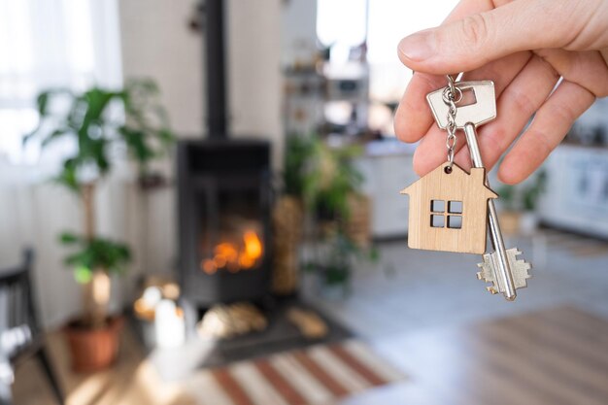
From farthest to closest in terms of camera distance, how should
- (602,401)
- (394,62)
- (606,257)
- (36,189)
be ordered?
(394,62), (606,257), (36,189), (602,401)

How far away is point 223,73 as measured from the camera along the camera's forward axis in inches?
129

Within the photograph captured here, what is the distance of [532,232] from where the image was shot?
16.1 feet

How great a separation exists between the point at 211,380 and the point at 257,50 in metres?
2.11

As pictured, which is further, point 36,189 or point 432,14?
point 432,14

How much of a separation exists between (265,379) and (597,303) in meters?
2.36

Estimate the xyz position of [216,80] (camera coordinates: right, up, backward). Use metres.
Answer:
(-0.48, 0.67, -3.27)

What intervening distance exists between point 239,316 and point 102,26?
176cm

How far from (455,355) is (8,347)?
2049mm

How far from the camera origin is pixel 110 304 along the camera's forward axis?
3564 mm

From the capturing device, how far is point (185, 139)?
3031 mm

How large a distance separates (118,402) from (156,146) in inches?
65.1

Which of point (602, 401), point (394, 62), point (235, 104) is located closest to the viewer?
point (602, 401)

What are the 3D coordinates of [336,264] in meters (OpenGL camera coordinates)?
(0.21, -0.41, -3.86)

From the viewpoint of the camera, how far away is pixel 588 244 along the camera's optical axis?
5340 millimetres

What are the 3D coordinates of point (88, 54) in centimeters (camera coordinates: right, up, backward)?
(-118, 81, -325)

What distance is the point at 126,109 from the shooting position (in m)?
2.64

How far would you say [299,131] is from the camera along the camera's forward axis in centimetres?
511

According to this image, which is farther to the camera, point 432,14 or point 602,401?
point 432,14

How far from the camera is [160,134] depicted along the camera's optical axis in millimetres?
2750

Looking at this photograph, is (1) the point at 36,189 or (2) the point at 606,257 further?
(2) the point at 606,257

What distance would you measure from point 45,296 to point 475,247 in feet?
10.5

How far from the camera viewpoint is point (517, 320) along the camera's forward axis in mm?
3484
